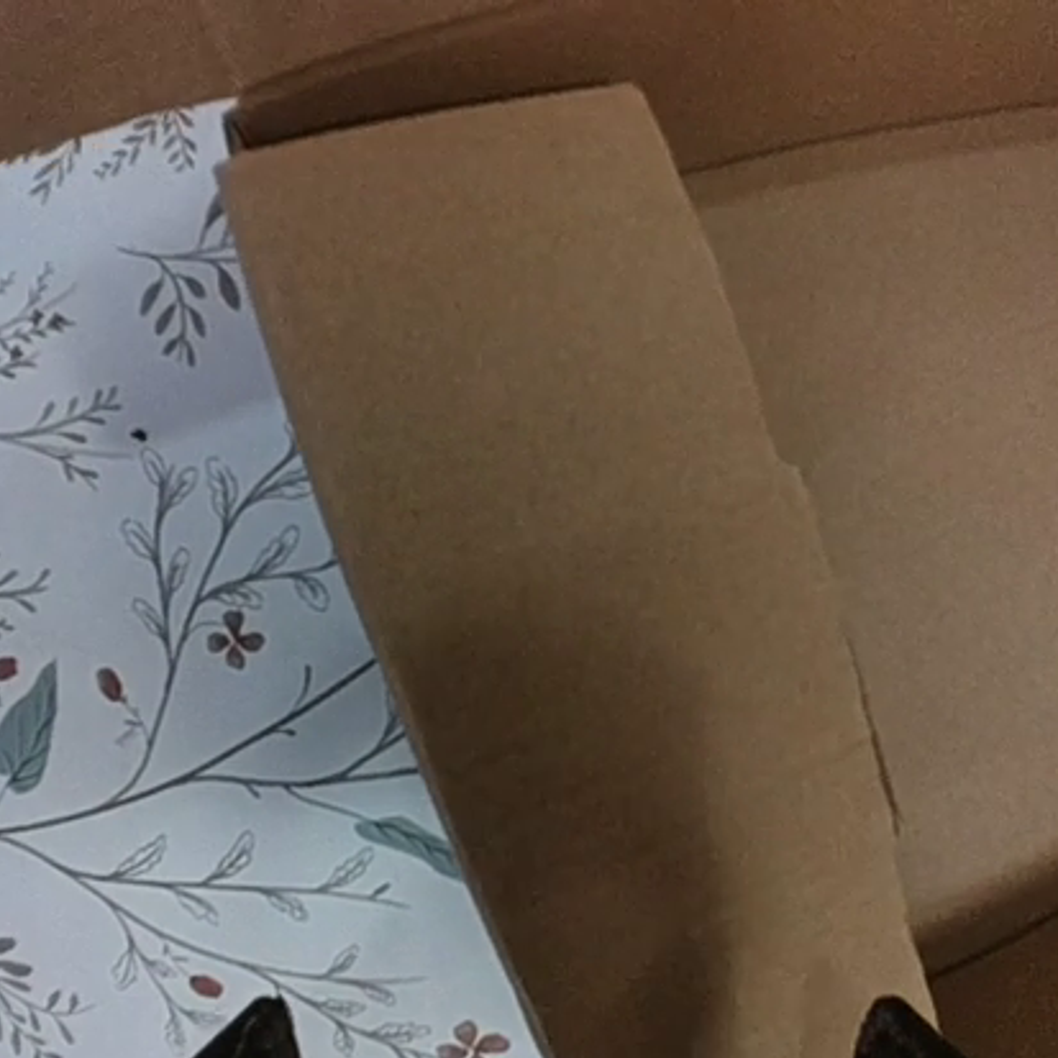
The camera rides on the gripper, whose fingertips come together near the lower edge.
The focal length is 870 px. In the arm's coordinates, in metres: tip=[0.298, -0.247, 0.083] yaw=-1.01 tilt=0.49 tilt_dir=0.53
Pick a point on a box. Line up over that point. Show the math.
Box: at (849, 421)
Going straight down, the gripper lands at: (577, 1026)
Offset right in the image ≈ 0.055 m
Offset up in the image ≈ 0.093 m
Image right, in the arm's axes = (cos(yaw), sin(yaw)) = (cos(-1.01), sin(-1.01)) = (0.532, -0.847)
Image up, in the arm's axes = (-sin(yaw), cos(yaw)) = (0.847, 0.532)
Move = offset right * image right + offset up * image up = 0.055 * (0.532, -0.847) + 0.093 * (0.847, 0.532) = (0.108, 0.003) m
Target = tip + move = (0.298, -0.247) + (0.108, 0.003) = (0.406, -0.244) m
Length of the move = sqrt(0.108^2 + 0.003^2) = 0.108 m
Lined up before moving (within 0.02 m)? 0.108 >= 0.02, so no
